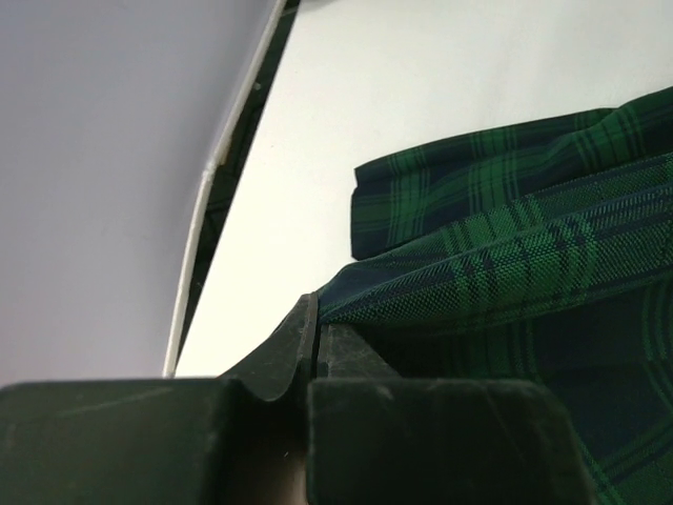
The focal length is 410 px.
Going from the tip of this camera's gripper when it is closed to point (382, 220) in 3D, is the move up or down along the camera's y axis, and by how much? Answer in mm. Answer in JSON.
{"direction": "up", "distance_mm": 53}

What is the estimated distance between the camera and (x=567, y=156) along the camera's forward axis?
30.7 cm

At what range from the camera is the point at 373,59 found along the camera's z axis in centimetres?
45.4

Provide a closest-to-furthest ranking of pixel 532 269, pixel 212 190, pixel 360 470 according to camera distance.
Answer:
1. pixel 360 470
2. pixel 532 269
3. pixel 212 190

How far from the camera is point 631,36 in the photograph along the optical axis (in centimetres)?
32.0

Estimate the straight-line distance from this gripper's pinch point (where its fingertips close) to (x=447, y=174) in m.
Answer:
0.265

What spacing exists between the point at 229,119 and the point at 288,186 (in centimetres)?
17.9

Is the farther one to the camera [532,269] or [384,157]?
[384,157]

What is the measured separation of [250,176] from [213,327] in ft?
0.664

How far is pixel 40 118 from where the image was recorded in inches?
15.91

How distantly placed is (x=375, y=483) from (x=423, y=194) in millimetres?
368

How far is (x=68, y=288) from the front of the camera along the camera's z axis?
477 mm

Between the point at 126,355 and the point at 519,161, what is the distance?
0.539 metres

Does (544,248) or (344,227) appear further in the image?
(344,227)

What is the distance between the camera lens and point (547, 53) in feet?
1.156

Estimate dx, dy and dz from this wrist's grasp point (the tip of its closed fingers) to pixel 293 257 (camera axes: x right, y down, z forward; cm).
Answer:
(-4.7, -1.8, 32.6)

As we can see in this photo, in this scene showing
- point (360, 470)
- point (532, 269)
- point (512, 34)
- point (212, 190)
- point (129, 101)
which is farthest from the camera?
point (212, 190)

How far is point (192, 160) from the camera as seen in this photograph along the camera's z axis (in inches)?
22.62

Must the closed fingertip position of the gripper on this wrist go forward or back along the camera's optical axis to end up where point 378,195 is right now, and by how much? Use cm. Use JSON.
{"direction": "forward", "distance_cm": 26.4}

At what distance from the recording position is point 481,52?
386 mm

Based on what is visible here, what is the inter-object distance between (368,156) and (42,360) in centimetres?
44.0

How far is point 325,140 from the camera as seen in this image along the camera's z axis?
1.559 ft

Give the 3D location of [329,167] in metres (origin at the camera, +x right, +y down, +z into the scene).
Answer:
(-0.011, -0.102, 0.465)

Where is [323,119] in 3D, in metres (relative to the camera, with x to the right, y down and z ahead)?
(-0.019, -0.163, 0.482)

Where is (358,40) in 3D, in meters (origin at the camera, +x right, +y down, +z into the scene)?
(0.021, -0.251, 0.471)

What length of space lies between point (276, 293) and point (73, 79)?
30.6cm

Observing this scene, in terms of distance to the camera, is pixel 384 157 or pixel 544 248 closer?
pixel 544 248
